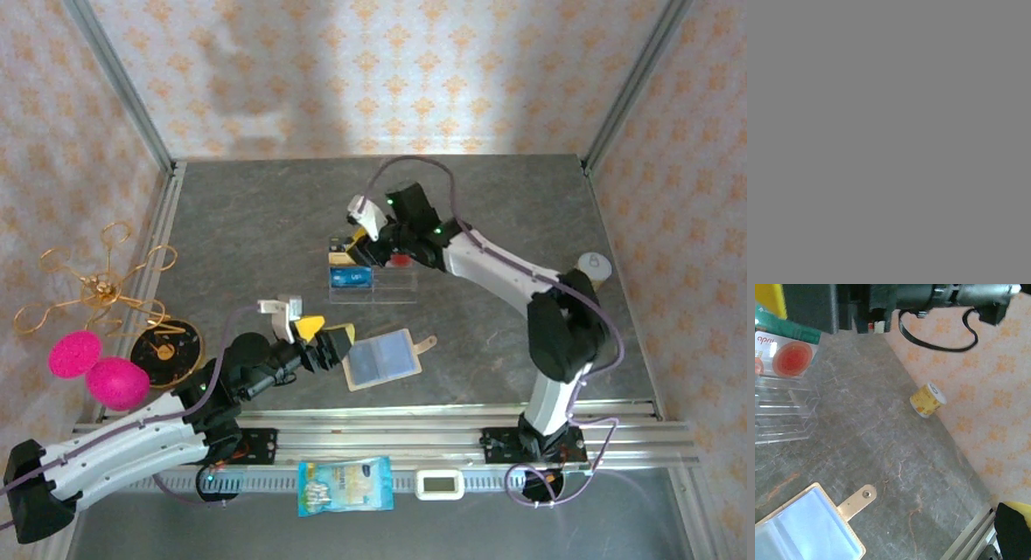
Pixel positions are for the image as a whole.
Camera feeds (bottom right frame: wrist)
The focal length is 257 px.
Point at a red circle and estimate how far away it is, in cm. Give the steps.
Pixel: (785, 352)
Edge pixels: (777, 374), (807, 344)
Size in the image = √((807 - 777)² + (374 - 344)²) = 42 px
True size ≈ 5.3 cm
Depth = focal length × true size / size in the image = 257 × 5.3 / 42 = 32.4 cm
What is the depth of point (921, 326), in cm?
82.9
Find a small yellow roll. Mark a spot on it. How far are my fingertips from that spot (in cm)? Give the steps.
Where the fingertips would meet: pixel (867, 516), depth ≈ 9.4 cm
Small yellow roll: pixel (927, 400), depth ≈ 64.4 cm
Forward = object depth - fingertip depth = 64.4 - 9.4 = 55.0 cm
Right of the fingertips ≈ 15.8 cm
Down from the fingertips ≈ -8.6 cm
Total distance = √(forward² + right² + down²) = √(55.0² + 15.8² + (-8.6)²) = 57.9 cm
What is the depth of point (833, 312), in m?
0.17
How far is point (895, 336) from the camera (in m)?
0.89
